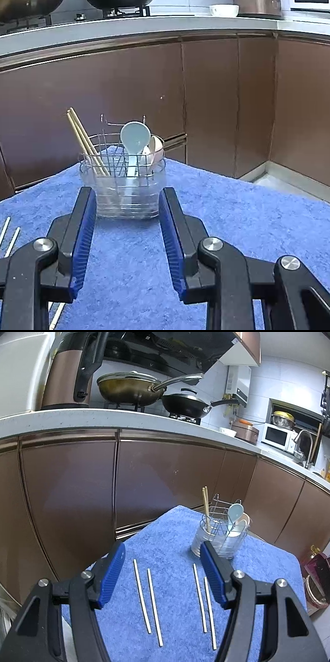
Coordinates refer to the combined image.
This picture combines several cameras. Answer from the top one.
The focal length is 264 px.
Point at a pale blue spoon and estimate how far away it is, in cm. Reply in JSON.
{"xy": [135, 138], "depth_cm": 43.4}
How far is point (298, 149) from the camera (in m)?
1.060
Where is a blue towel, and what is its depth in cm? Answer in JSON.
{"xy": [238, 215], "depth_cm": 41.3}
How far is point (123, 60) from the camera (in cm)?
67.9
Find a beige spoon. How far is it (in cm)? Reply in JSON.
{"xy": [156, 149], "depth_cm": 40.5}
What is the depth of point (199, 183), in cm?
52.4
